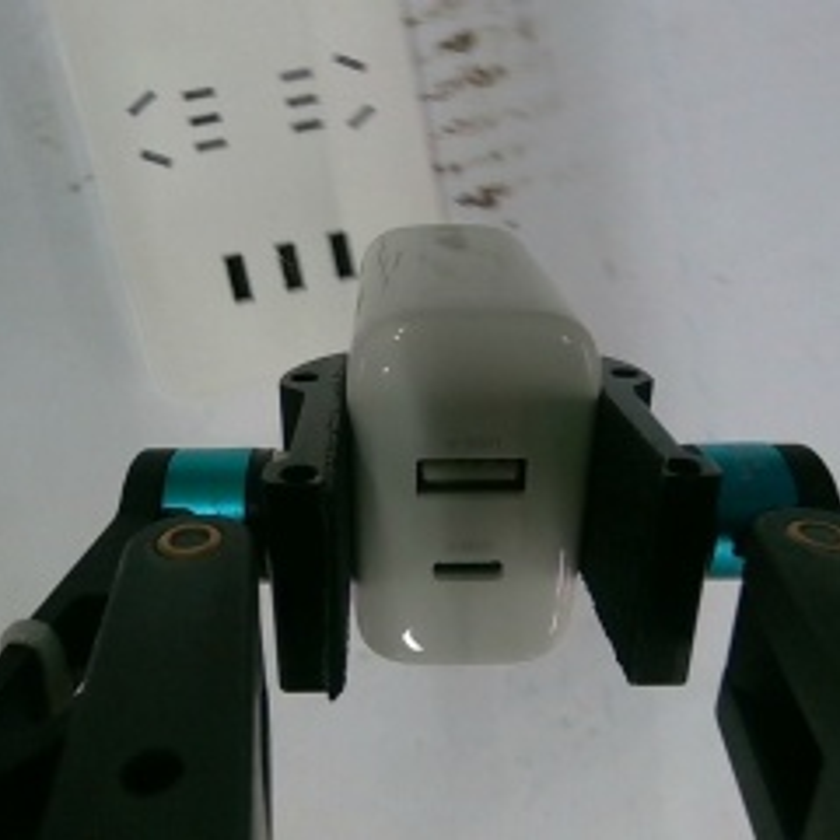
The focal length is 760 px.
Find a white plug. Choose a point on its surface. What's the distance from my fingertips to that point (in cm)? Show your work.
Where the fingertips would meet: pixel (444, 463), depth ≈ 11.2 cm
White plug: pixel (474, 362), depth ≈ 9.1 cm
Ahead = object depth - fingertip depth = 9.1 - 11.2 = -2.1 cm
Right of the fingertips ≈ 0.2 cm
Down from the fingertips ≈ -1.3 cm
Distance = √(ahead² + right² + down²) = √((-2.1)² + 0.2² + (-1.3)²) = 2.5 cm
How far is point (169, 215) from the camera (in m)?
0.196
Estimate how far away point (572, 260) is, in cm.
24.2
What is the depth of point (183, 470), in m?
0.090
